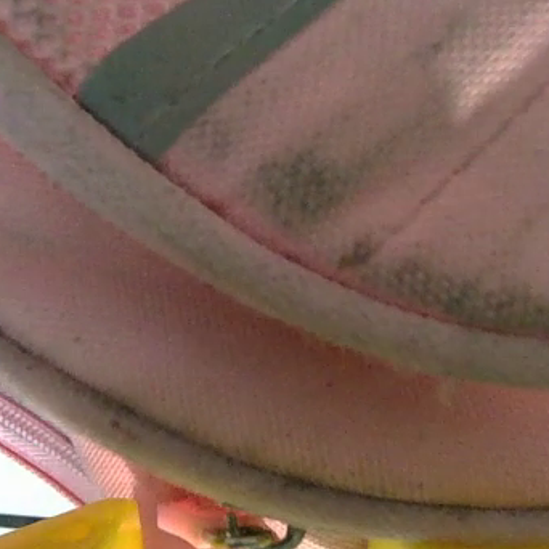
For a narrow frame that holds only half the photo, right or left, which half should go in so the grey-green strip is included?

left

Would pulling the grey-green strip to the left bring it closer to the centre of the photo?

no

